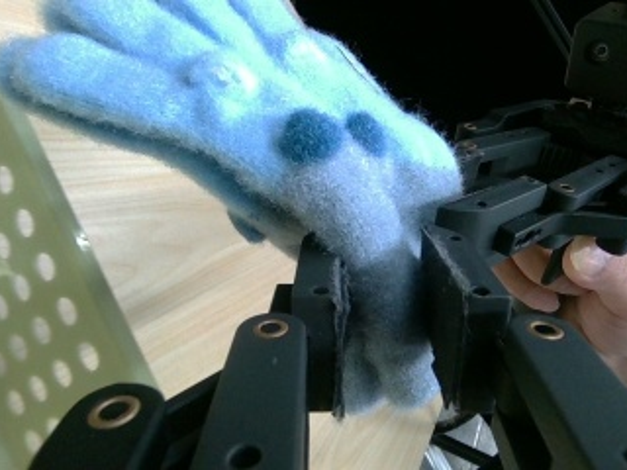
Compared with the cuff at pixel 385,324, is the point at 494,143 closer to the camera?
no
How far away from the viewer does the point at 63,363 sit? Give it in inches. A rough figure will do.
5 in
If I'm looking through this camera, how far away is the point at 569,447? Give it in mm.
39 mm
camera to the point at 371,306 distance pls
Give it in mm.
82 mm
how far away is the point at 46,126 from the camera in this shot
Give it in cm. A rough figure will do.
24 cm
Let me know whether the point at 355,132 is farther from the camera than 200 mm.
no
